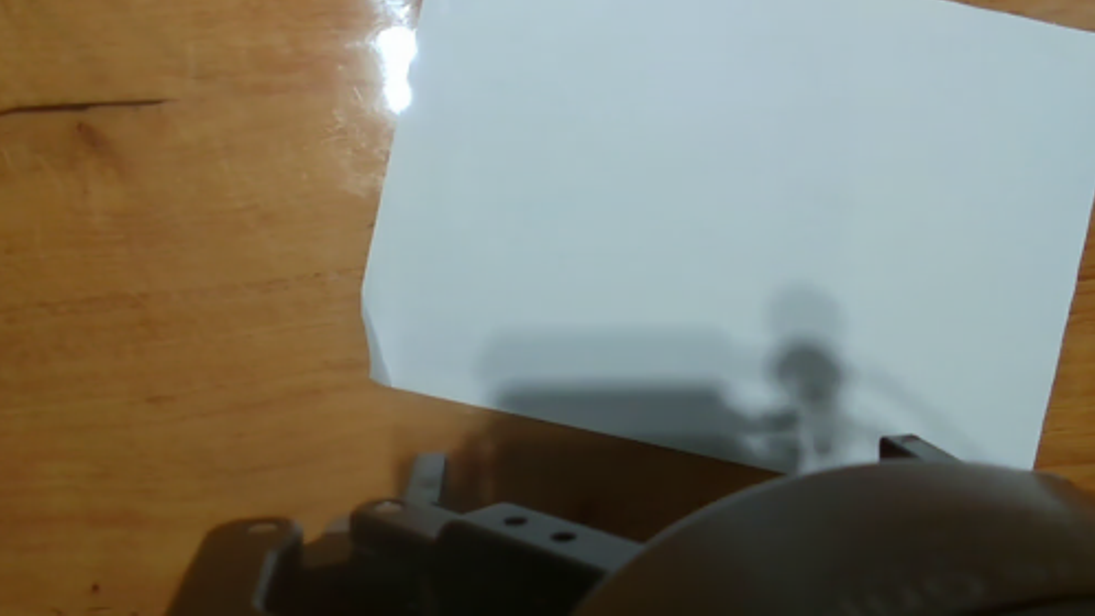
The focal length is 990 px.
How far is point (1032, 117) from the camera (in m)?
0.423
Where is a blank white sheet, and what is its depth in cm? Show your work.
Position in the image: (746, 161)
Endpoints: (396, 136), (1073, 280)
Span in pixels = √((1073 − 396)² + (280 − 136)²) = 692 px
Physical span ≈ 29.5 cm
Distance = focal length × physical span ÷ span in pixels = 990 × 29.5 ÷ 692 = 42.2 cm
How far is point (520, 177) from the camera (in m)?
0.426
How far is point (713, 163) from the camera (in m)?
0.425
